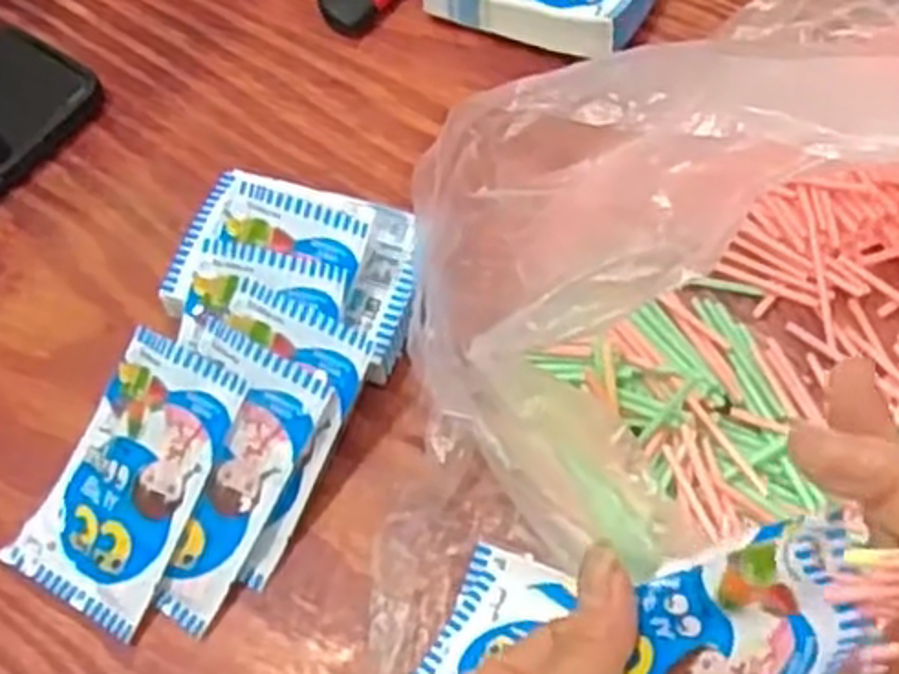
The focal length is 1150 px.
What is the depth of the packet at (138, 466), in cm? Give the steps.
Endpoints: (217, 362), (66, 605)
Actual span ≈ 11.2 cm
Span in the image = sqrt((217 - 66)^2 + (605 - 362)^2) = 286 px
Depth = focal length * actual span / span in the image = 1150 * 11.2 / 286 = 45.0 cm
